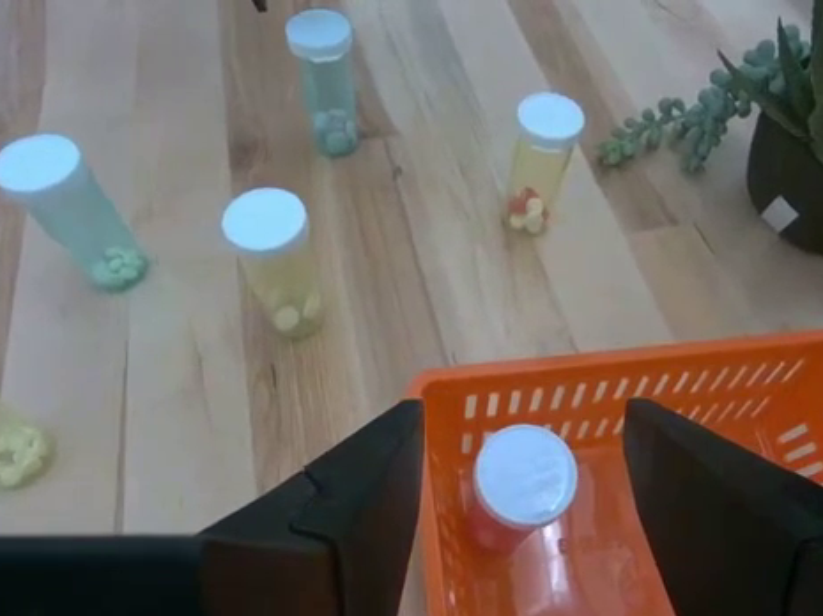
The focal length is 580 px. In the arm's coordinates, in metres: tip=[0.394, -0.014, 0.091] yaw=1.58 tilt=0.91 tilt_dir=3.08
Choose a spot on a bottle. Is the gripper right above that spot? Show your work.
Bottle: pixel (524, 482)
Where the gripper would land: (497, 480)
Error right in the image ≈ 0.007 m
Error up in the image ≈ -0.001 m
Image right, in the arm's axes = (cos(yaw), sin(yaw)) = (cos(1.58), sin(1.58)) = (-0.009, 1.000)
Image up, in the arm's axes = (-sin(yaw), cos(yaw)) = (-1.000, -0.009)
Move = error right · image right + error up · image up = 0.007 · (-0.009, 1.000) + (-0.001) · (-1.000, -0.009) = (0.001, 0.007) m
Goal = tip + move = (0.394, -0.014) + (0.001, 0.007) = (0.395, -0.007) m
Distance to move = √(0.001² + 0.007²) = 0.007 m
Lined up (within 0.02 m)? 0.007 < 0.02, so yes
